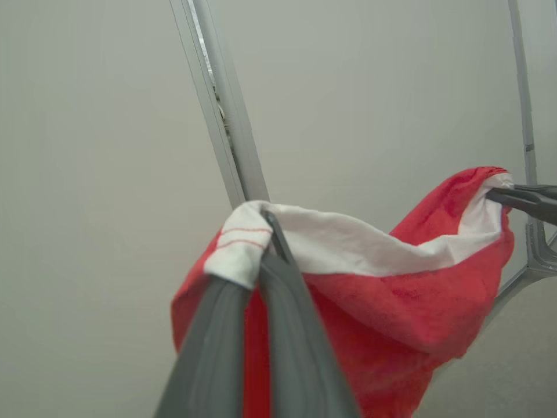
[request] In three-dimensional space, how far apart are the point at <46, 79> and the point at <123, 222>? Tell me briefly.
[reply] The distance of the point at <46, 79> from the point at <123, 222> is about 20.9 centimetres.
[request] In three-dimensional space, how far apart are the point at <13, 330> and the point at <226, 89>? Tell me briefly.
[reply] The distance of the point at <13, 330> from the point at <226, 89> is about 46.0 centimetres.
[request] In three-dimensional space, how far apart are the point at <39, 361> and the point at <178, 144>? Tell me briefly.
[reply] The distance of the point at <39, 361> from the point at <178, 144> is about 35.8 centimetres.
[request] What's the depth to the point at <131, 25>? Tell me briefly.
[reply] Along the camera's viewing axis, the point at <131, 25> is 37.5 centimetres out.
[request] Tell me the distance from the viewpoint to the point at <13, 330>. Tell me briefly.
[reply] The point at <13, 330> appears at a camera distance of 34.1 centimetres.
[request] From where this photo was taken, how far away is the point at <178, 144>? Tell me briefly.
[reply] The camera sees the point at <178, 144> at a depth of 42.7 centimetres.
